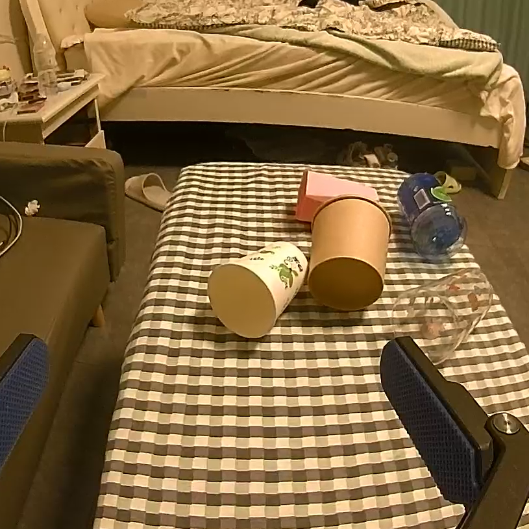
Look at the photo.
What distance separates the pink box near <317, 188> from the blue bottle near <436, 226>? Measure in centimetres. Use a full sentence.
The Euclidean distance from the pink box near <317, 188> to the blue bottle near <436, 226> measures 14.9 cm.

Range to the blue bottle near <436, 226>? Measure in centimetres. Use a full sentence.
Along the camera's viewing axis, the blue bottle near <436, 226> is 41.0 cm out.

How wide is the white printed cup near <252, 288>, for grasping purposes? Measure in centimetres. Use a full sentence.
The breadth of the white printed cup near <252, 288> is about 6.2 cm.

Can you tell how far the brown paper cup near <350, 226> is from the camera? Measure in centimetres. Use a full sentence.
The depth of the brown paper cup near <350, 226> is 36.2 cm.

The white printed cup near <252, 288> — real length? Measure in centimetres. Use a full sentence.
The object referred to as the white printed cup near <252, 288> is roughly 9.3 cm long.

